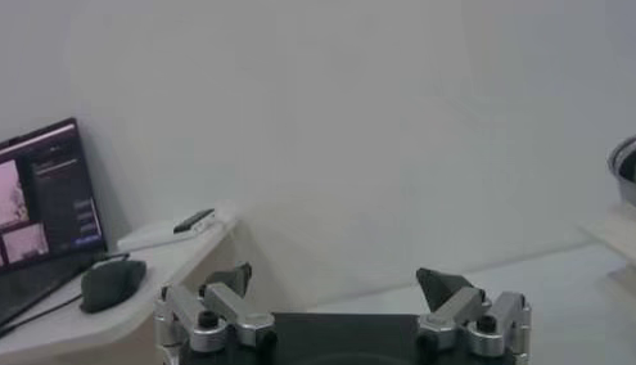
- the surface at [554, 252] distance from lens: 0.675 m
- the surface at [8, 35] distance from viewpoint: 0.770 m
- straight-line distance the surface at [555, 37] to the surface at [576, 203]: 0.256 m
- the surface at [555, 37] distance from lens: 0.610 m
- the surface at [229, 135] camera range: 0.738 m
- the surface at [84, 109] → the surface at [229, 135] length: 0.287 m
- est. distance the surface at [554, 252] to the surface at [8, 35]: 1.032 m
